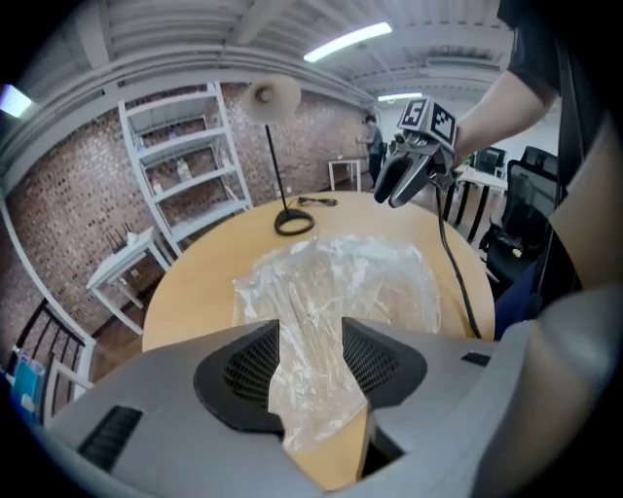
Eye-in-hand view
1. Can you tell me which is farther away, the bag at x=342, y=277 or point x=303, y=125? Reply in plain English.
Of the bag at x=342, y=277 and point x=303, y=125, the camera is farther from point x=303, y=125.
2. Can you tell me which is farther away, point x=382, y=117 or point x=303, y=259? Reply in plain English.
Of point x=382, y=117 and point x=303, y=259, the camera is farther from point x=382, y=117.
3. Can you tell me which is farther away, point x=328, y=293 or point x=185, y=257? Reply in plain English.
Of point x=328, y=293 and point x=185, y=257, the camera is farther from point x=185, y=257.
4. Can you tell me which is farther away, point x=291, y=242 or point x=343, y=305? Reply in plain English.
Of point x=291, y=242 and point x=343, y=305, the camera is farther from point x=291, y=242.
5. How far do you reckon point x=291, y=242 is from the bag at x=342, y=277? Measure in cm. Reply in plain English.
The distance separating point x=291, y=242 and the bag at x=342, y=277 is roughly 20.3cm.
